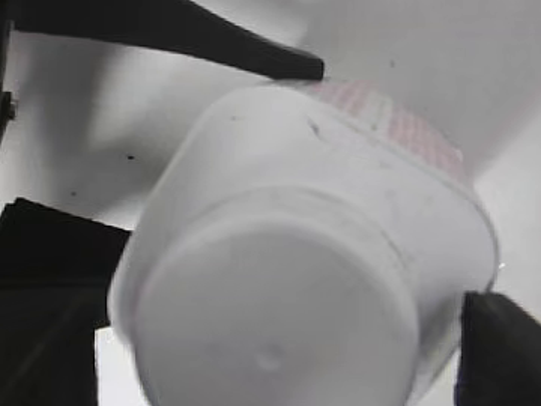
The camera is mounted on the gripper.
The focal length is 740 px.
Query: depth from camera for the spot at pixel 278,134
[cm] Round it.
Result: Approximately 11 cm
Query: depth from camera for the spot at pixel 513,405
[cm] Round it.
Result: Approximately 10 cm
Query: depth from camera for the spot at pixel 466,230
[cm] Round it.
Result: Approximately 11 cm
